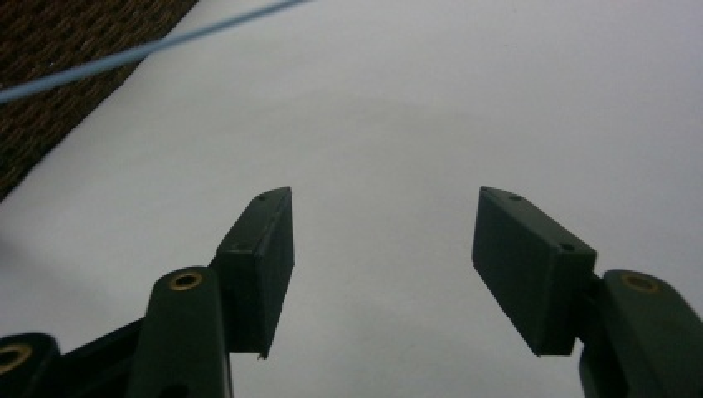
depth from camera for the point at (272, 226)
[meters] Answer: approx. 0.082 m
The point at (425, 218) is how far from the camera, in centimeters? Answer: approx. 20.7 cm
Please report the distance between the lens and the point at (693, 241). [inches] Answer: approx. 6.6 in
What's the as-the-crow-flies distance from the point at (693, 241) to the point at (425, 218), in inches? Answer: approx. 4.9 in
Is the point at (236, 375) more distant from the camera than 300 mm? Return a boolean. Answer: false
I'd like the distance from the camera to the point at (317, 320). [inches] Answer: approx. 7.6 in
